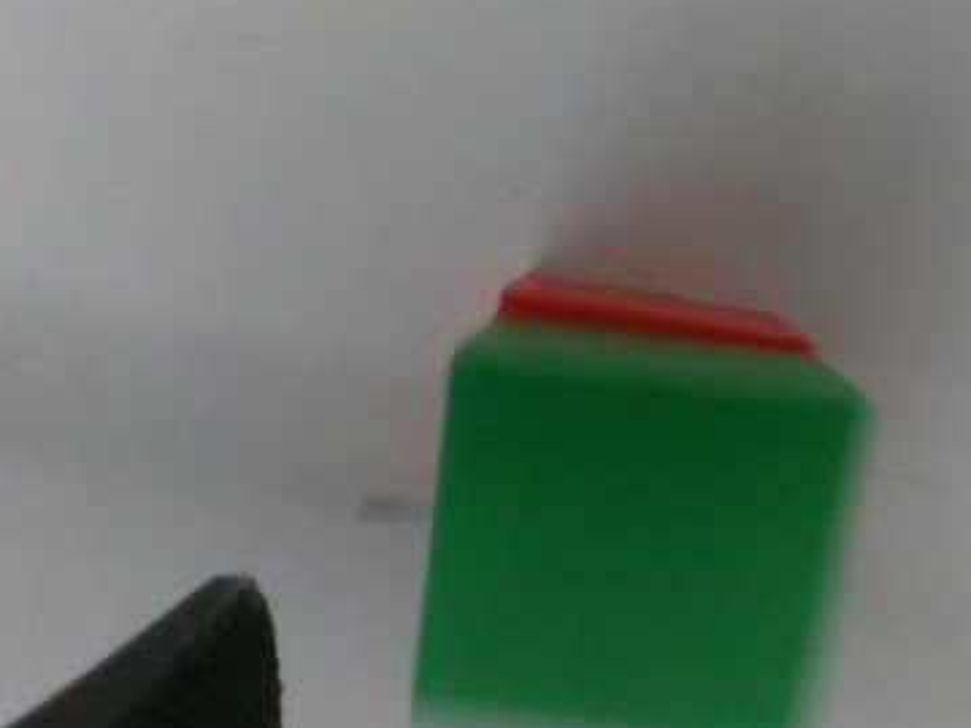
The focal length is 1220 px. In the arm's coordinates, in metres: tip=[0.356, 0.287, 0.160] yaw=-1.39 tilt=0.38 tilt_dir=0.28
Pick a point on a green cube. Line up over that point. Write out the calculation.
Green cube: pixel (647, 453)
Going straight down, the gripper lands at: (641, 631)
Error right in the image ≈ 0.001 m
Error up in the image ≈ 0.021 m
Image right, in the arm's axes = (cos(yaw), sin(yaw)) = (cos(-1.39), sin(-1.39)) = (0.180, -0.984)
Image up, in the arm's axes = (-sin(yaw), cos(yaw)) = (0.984, 0.180)
Move = error right × image right + error up × image up = 0.001 × (0.180, -0.984) + 0.021 × (0.984, 0.180) = (0.021, 0.003) m
New position = tip + move = (0.356, 0.287) + (0.021, 0.003) = (0.377, 0.290) m
Length of the move = √(0.021² + 0.003²) = 0.021 m
Lined up already (within 0.02 m)? 0.021 ≥ 0.02, so no
